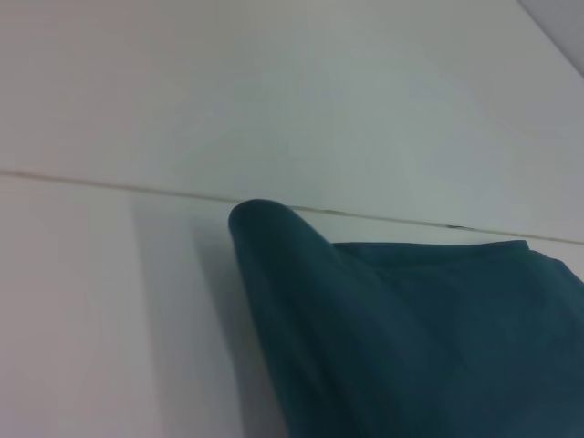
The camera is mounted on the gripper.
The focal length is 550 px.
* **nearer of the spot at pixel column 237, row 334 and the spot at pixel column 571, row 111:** The spot at pixel column 237, row 334.
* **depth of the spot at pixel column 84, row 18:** 36.0 centimeters.
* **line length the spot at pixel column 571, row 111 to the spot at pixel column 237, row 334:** 62.0 centimeters.
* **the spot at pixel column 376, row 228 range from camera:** 36.1 centimeters.
